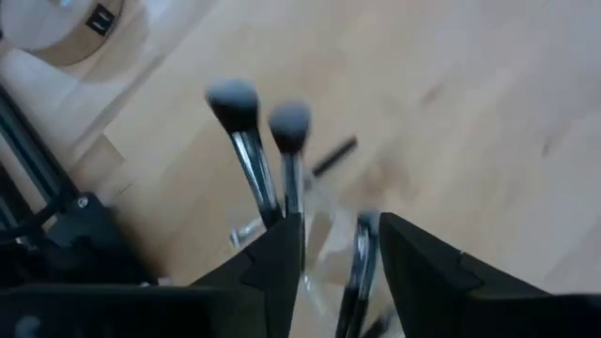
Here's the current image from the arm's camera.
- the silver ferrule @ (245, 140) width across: 1.2 cm
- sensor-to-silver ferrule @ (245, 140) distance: 14.7 cm
